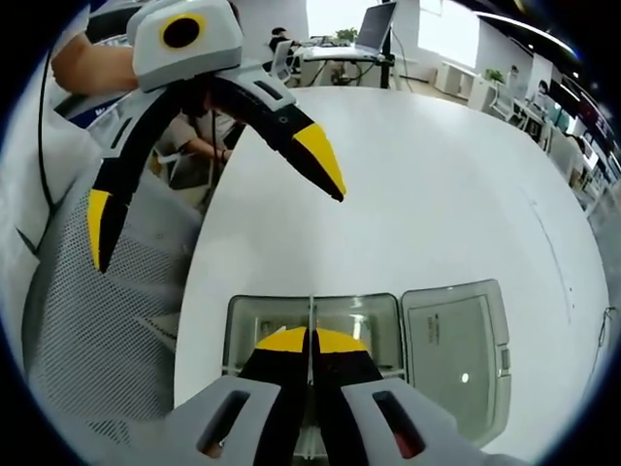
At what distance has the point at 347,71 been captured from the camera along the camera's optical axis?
2366mm

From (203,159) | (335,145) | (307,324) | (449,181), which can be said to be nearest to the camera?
(307,324)

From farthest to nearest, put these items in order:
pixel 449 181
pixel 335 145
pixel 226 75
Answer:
pixel 335 145, pixel 449 181, pixel 226 75

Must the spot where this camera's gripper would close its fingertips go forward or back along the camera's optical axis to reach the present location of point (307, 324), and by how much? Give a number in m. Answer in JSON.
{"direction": "forward", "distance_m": 0.034}

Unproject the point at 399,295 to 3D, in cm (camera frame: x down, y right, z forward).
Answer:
(5.3, 8.0, 17.0)

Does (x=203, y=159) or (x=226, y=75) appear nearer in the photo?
(x=226, y=75)

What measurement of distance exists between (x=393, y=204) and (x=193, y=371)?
0.279 m

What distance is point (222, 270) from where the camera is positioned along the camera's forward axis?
19.5cm

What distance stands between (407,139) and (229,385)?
39.7 centimetres

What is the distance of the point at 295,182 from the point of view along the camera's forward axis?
0.847 feet

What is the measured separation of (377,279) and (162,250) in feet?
0.749

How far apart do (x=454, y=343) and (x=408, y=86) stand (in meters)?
4.236

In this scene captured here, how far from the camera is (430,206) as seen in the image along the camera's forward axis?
22.4 centimetres

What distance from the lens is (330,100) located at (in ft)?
1.396

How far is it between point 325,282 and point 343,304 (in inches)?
2.03

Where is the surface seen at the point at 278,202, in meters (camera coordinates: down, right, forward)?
(-0.042, -0.038, 0.241)

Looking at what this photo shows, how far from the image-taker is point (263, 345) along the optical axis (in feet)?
0.272

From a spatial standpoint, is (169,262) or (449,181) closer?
(169,262)

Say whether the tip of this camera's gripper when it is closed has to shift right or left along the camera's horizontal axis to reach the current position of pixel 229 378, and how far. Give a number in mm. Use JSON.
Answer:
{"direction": "left", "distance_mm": 32}

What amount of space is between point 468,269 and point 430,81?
17.106ft

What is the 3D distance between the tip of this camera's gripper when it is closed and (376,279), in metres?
0.083

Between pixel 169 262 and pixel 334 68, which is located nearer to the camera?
pixel 169 262

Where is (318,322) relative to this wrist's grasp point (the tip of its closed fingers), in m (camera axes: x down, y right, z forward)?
(0.009, 0.002, 0.035)

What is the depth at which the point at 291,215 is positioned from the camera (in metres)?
0.228

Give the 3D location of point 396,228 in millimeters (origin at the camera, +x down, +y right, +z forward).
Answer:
(-10, 92, 209)

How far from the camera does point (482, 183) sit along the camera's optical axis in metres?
0.245

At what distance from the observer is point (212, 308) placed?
173 mm
